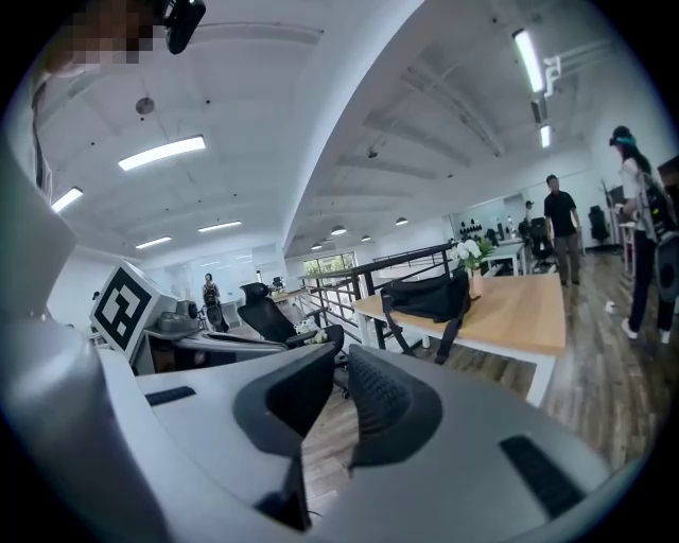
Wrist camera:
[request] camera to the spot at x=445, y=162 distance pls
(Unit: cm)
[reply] 379.9 cm.
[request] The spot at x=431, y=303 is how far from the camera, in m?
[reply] 0.585 m.
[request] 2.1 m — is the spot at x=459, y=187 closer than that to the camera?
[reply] No.
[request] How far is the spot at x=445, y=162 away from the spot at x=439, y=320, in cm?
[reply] 537.3 cm.
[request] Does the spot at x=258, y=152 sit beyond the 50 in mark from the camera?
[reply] Yes.
